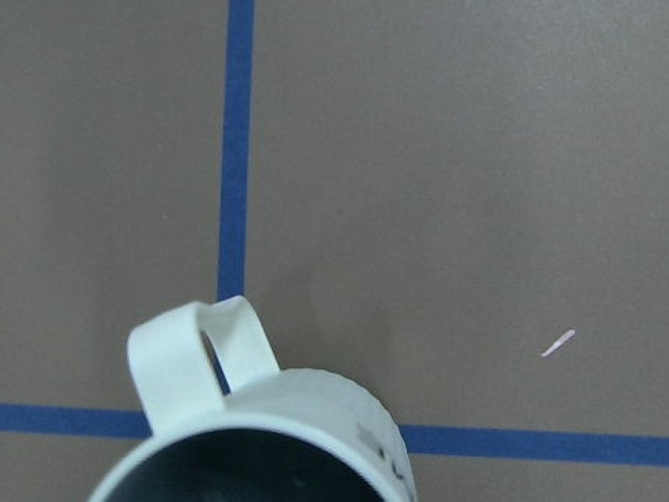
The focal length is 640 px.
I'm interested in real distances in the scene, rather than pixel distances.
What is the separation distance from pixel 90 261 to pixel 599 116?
0.20 meters

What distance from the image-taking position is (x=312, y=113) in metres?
0.24

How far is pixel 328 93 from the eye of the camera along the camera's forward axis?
0.24m

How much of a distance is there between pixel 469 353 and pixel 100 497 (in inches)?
5.05

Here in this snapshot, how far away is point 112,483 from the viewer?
0.568ft

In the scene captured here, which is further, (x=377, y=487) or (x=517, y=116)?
(x=517, y=116)

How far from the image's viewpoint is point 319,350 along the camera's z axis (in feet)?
0.77

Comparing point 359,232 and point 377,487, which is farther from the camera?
point 359,232

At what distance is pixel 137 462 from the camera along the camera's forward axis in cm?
17.6

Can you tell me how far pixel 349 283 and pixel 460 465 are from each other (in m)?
0.08

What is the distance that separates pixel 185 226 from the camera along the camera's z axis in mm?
240

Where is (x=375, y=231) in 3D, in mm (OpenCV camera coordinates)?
(15, -7, 235)

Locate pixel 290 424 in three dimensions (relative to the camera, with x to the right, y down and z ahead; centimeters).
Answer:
(-1.1, 4.2, 15.8)

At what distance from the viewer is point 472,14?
0.768 ft

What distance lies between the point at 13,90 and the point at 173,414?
16.2cm

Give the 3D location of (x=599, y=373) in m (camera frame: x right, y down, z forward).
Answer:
(0.095, 0.044, 0.227)

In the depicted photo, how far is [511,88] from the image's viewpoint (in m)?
0.23

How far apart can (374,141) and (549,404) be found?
0.12m

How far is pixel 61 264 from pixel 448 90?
15.9 centimetres

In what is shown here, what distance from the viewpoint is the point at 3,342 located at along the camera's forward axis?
0.799 ft
